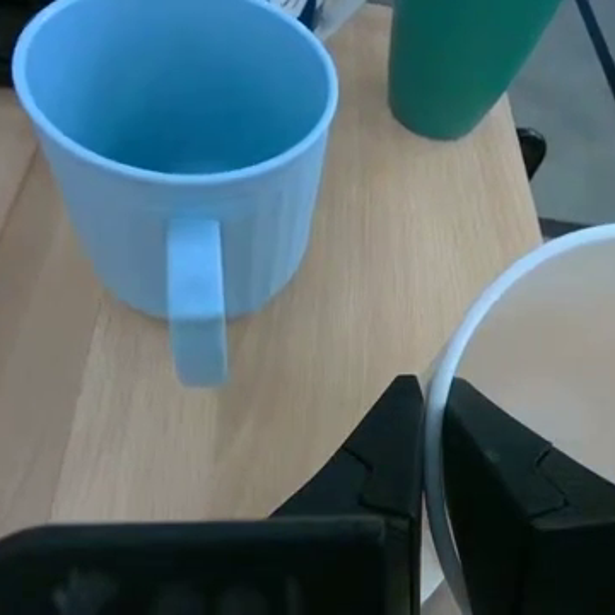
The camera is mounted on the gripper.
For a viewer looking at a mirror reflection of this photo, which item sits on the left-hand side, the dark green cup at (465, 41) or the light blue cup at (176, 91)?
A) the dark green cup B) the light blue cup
A)

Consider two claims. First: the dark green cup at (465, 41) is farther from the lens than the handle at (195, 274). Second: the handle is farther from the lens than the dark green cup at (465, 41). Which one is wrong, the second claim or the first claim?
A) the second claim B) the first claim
A)

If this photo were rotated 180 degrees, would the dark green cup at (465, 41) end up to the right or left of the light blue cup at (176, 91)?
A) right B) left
B)

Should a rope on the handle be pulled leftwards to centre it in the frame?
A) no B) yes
A)

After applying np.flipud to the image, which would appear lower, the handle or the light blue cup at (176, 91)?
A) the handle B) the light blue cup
B)

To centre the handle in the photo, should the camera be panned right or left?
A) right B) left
B)

